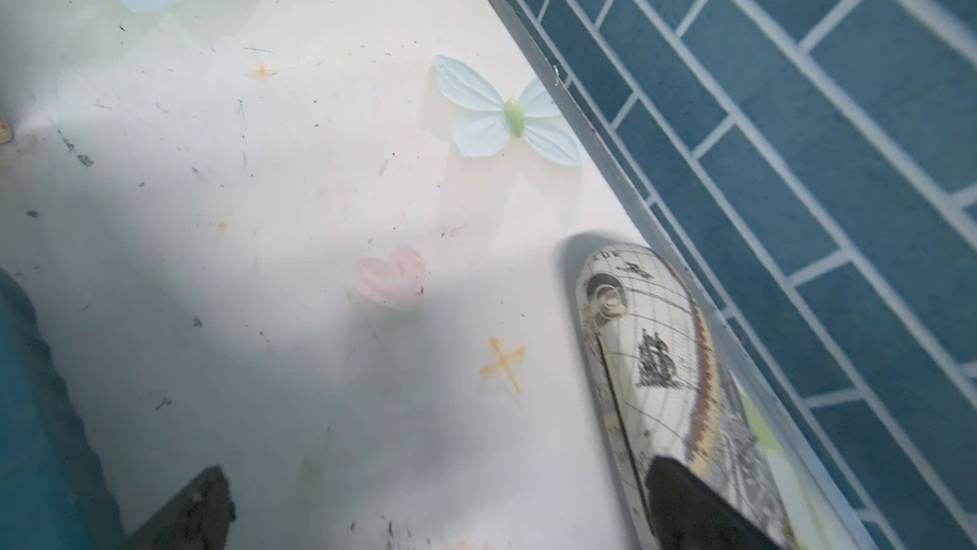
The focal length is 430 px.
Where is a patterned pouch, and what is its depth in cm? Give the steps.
Location: (650, 357)
Opposite edges: (608, 435), (737, 388)
Span in the image = √((737 − 608)² + (435 − 388)²) = 137 px
Real span ≈ 6.1 cm
Depth = focal length × real span ÷ span in the image = 430 × 6.1 ÷ 137 = 19.1 cm
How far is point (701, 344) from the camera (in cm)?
19.8
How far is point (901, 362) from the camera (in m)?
0.23
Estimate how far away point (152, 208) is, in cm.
20.5
